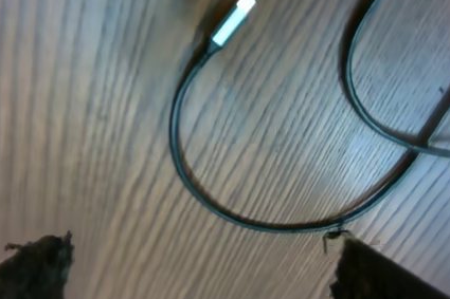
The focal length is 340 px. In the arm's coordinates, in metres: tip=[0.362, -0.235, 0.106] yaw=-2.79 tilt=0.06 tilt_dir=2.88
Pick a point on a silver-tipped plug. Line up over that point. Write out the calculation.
Silver-tipped plug: pixel (235, 18)
Going straight down, the gripper lands at: (199, 103)
Gap right in the picture ≈ 0.018 m
Gap up in the picture ≈ 0.047 m
Picture right, in the arm's axes = (cos(yaw), sin(yaw)) = (cos(-2.79), sin(-2.79)) = (-0.939, -0.344)
Picture up, in the arm's axes = (-sin(yaw), cos(yaw)) = (0.344, -0.939)
Move = gap right × picture right + gap up × picture up = 0.018 × (-0.939, -0.344) + 0.047 × (0.344, -0.939) = (-0.001, -0.050) m
Goal = tip + move = (0.362, -0.235) + (-0.001, -0.050) = (0.361, -0.285) m
Length of the move = √((-0.001)² + (-0.050)²) = 0.050 m
Lined up to begin with (within 0.02 m)? 0.050 ≥ 0.02, so no
